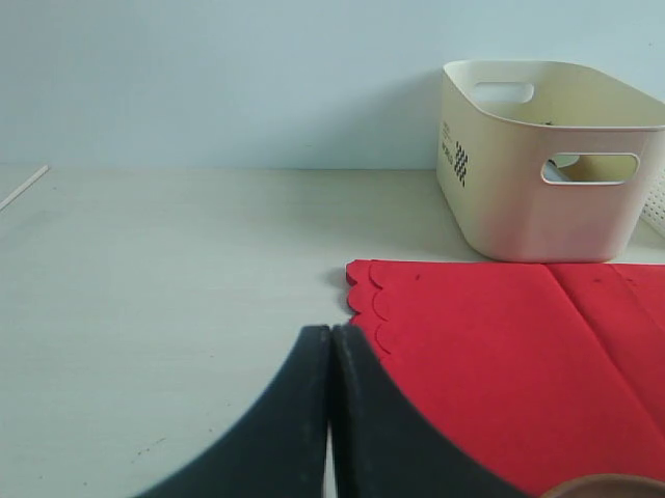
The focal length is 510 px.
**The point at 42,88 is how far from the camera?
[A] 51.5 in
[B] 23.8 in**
[B]

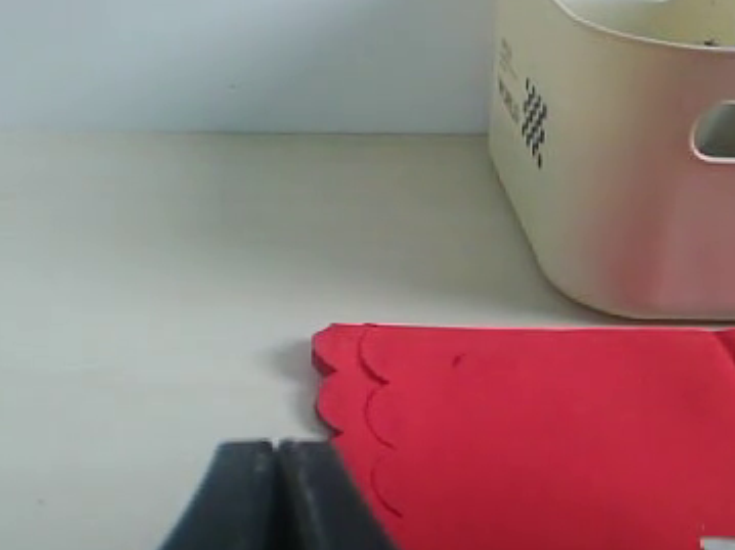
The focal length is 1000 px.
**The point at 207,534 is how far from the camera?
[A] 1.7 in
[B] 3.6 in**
[B]

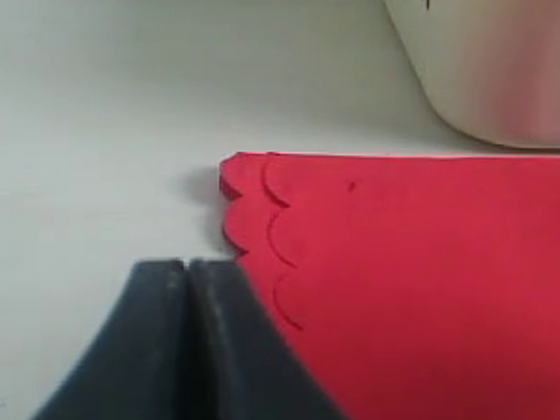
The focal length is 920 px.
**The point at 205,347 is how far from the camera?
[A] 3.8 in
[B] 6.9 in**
[A]

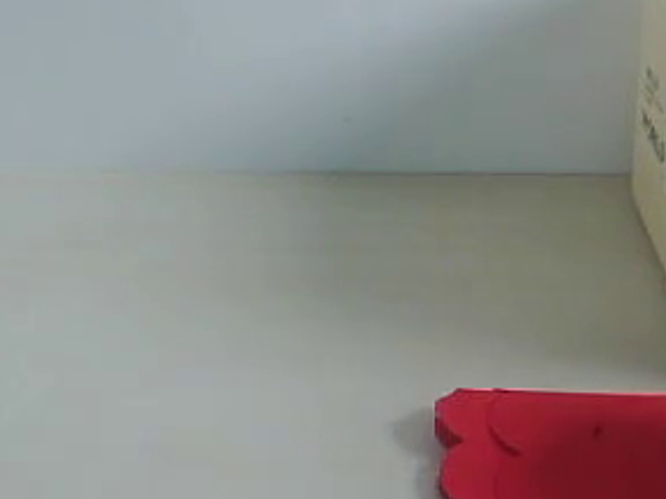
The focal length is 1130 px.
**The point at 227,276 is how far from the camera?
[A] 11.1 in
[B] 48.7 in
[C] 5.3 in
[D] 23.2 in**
[D]

